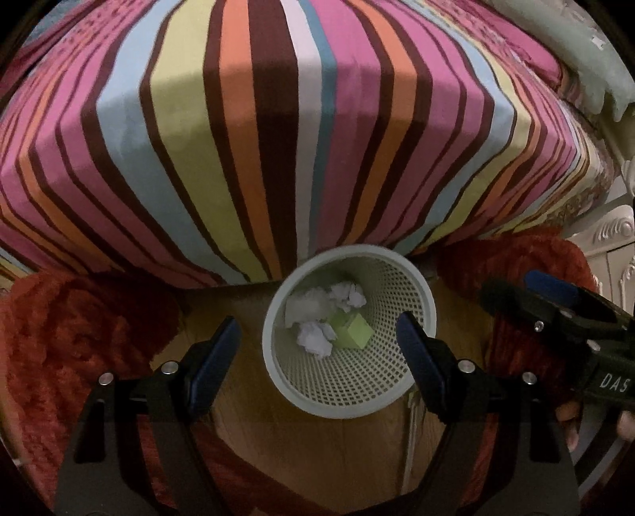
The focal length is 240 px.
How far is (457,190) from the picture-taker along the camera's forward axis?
0.223m

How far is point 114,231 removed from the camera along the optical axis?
0.155 m

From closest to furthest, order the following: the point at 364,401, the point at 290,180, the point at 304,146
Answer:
the point at 304,146 → the point at 290,180 → the point at 364,401

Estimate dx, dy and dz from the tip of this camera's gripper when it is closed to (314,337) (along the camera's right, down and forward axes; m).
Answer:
(-0.005, 0.113, 0.312)

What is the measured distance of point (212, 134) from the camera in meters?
0.114

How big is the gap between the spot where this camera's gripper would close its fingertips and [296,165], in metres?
0.100

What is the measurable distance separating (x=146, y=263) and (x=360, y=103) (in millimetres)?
251

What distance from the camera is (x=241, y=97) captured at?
10.2 centimetres

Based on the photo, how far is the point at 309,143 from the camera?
138 millimetres

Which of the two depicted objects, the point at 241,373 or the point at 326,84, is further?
the point at 241,373

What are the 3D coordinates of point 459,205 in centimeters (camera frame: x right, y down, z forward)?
(17.1, -6.4, 25.3)

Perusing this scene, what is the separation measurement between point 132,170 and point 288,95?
0.105 meters

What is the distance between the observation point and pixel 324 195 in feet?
0.628

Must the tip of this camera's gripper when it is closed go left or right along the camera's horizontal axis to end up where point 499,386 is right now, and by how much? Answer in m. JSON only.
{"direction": "right", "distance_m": 0.065}

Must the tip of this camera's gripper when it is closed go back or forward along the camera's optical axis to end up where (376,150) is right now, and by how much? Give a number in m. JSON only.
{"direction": "forward", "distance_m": 0.023}

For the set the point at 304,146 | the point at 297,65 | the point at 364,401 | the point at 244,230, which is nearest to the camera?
the point at 297,65

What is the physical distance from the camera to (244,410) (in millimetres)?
463

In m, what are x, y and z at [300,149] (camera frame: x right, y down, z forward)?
(-0.010, -0.068, 0.142)

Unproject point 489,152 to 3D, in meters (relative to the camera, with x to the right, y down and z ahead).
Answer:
(0.156, -0.096, 0.165)

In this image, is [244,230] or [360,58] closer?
[360,58]

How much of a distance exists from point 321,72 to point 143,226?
0.174 metres

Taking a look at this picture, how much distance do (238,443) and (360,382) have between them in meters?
0.359

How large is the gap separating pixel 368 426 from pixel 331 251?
481mm

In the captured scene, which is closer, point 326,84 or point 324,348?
point 326,84

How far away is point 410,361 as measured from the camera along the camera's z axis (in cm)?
9.3

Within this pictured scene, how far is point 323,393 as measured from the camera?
335 mm

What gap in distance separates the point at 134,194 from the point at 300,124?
122mm
